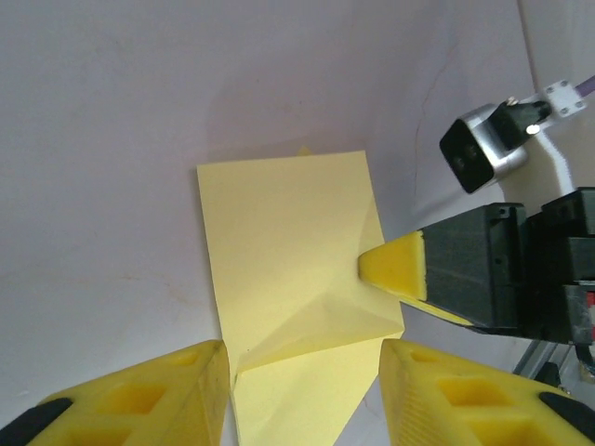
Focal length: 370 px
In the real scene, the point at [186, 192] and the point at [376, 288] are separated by 112 millimeters, point to point.
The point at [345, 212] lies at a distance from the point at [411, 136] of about 123 millimeters.
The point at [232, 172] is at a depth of 186 millimeters.
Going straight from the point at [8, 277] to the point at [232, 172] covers 101 millimeters.
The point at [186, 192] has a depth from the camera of 172 millimeters.
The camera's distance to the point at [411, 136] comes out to 289 millimeters.
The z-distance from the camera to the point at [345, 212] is 204 millimeters.
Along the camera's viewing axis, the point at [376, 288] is 200 millimeters out.
